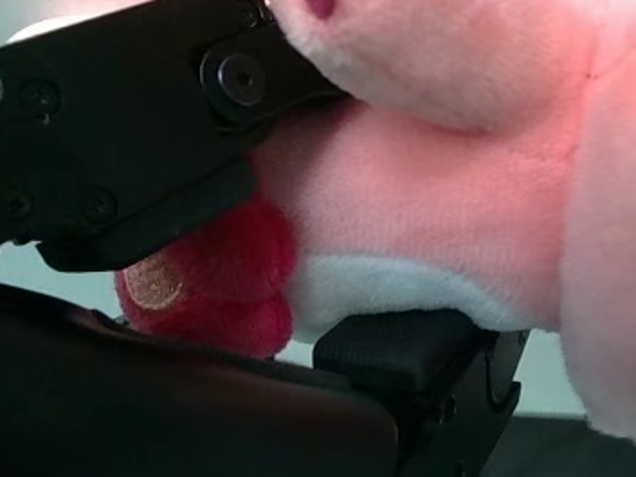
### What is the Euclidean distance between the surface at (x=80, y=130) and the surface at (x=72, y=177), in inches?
About 0.2 in, straight-line.

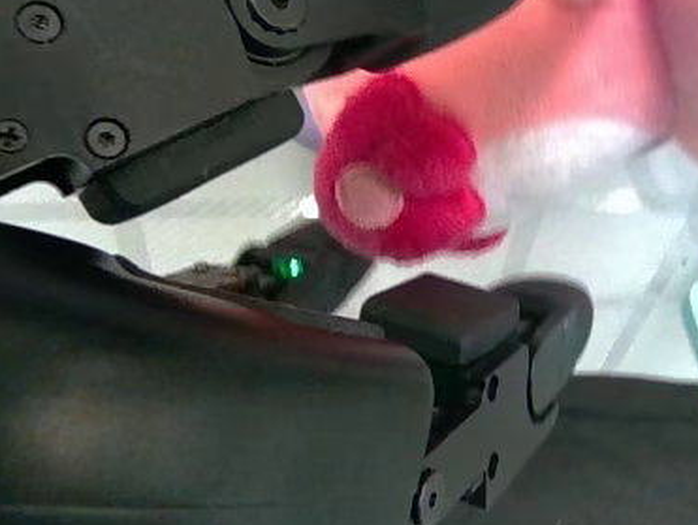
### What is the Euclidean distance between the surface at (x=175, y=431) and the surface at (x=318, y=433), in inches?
About 0.6 in, straight-line.

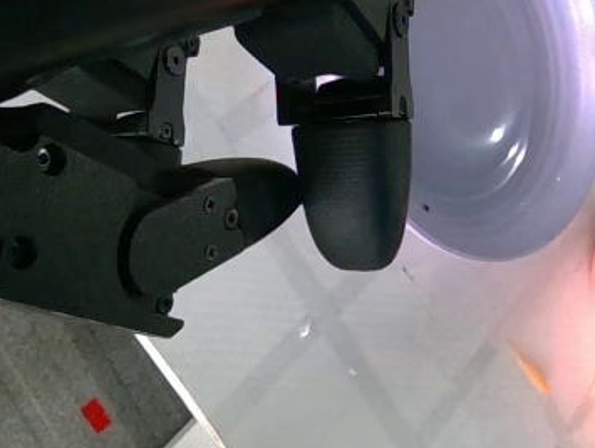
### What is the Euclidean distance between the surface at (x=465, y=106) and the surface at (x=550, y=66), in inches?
About 2.4 in, straight-line.

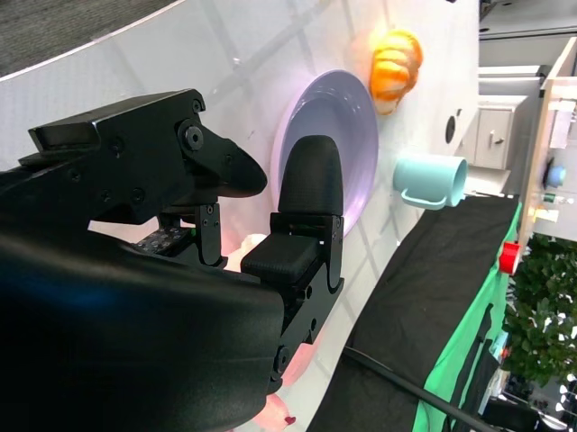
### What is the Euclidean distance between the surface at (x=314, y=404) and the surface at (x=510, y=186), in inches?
About 70.5 in, straight-line.

